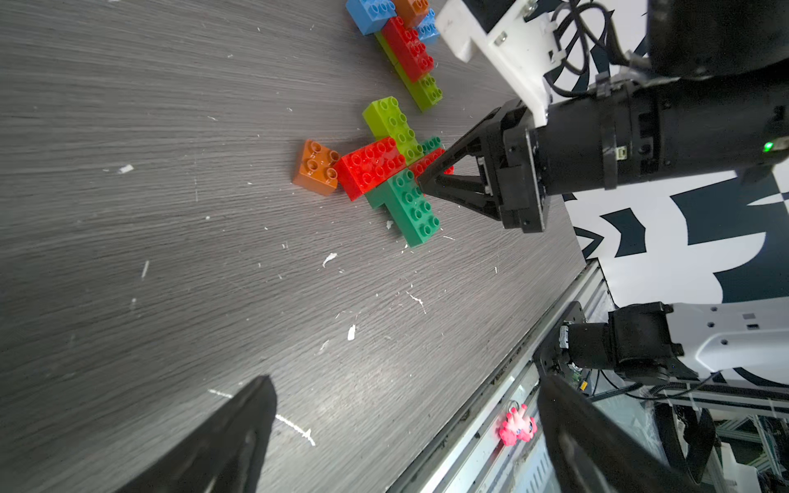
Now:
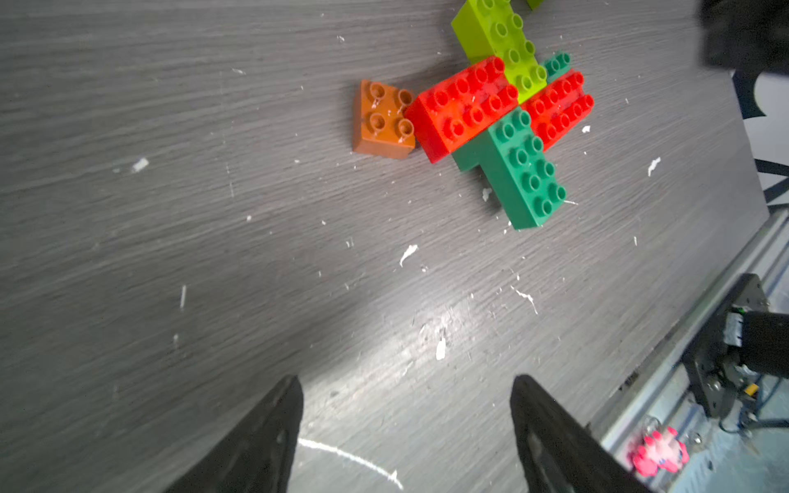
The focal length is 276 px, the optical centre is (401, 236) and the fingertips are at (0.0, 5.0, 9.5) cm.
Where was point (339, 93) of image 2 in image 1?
[285, 143]
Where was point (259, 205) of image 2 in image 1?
[217, 210]
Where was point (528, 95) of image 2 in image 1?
[412, 161]
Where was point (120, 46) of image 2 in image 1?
[124, 88]
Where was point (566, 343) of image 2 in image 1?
[448, 338]
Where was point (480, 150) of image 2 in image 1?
[383, 193]
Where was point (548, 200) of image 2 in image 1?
[428, 226]
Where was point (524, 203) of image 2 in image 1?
[413, 226]
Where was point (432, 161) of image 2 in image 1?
[351, 199]
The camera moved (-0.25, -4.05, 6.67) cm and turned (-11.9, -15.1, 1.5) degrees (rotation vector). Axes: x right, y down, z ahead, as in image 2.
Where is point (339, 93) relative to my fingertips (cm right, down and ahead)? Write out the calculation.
In image 1: (285, 143)
Lens distortion: small
With the camera's turn undone = (285, 143) rotated by (11.9, 15.1, -1.5) degrees = (354, 86)
Shift in x = 354 - 339 = 15 px
Pixels from centre = 354 - 401 = -47 px
Depth = (focal length * move right - pixels from centre * move ahead) / shift = (276 * (-0.25) - (-47) * 6.67) / 15 = (-69 - (-313.49)) / 15 = 244.49 / 15 = 16.3 cm
Right of the camera ≈ -3.7 cm
Down from the camera ≈ -8.0 cm
From the fingertips = (right, down, depth) - fingertips = (-3.7, -8.0, 16.3) - (0.0, 5.0, 9.5) = (-3.7, -13.0, 6.8) cm
Between the fingers? no
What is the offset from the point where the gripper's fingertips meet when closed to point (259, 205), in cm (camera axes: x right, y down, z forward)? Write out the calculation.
In image 1: (217, 210)
Lens distortion: small
With the camera's turn undone = (217, 210) rotated by (11.9, 15.1, -1.5) degrees = (302, 161)
Shift in y = 161 - 205 = -44 px
Pixels from centre = 161 - 236 = -75 px
Depth = (focal length * move down - pixels from centre * move ahead) / shift = (276 * (-4.05) - (-75) * 6.67) / (-44) = (-1117.8 - (-500.25)) / (-44) = -617.55 / (-44) = 14.0 cm
Right of the camera = (x - centre x) * depth / focal length = (259 - 401) * 14.0 / 276 = -7.2 cm
Down from the camera = (y - centre y) * depth / focal length = (205 - 236) * 14.0 / 276 = -1.6 cm
From the fingertips = (right, down, depth) - fingertips = (-7.2, -1.6, 14.0) - (0.0, 5.0, 9.5) = (-7.2, -6.6, 4.5) cm
Between the fingers? no
